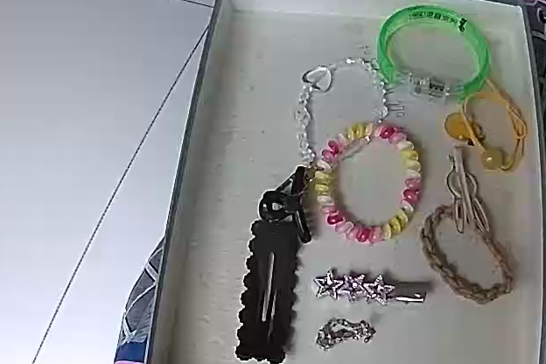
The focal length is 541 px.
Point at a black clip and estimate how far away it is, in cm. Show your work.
Location: (267, 296)
Edges: (260, 362), (288, 175)
Span in pixels = √((288 - 260)² + (362 - 175)²) = 189 px
True span ≈ 10.8 cm
Depth = focal length × true span / span in pixels = 541 × 10.8 / 189 = 30.9 cm
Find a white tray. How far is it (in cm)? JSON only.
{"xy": [205, 191], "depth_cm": 32.7}
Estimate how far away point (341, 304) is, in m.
0.295
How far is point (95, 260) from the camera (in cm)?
92.3
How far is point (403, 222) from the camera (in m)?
0.298
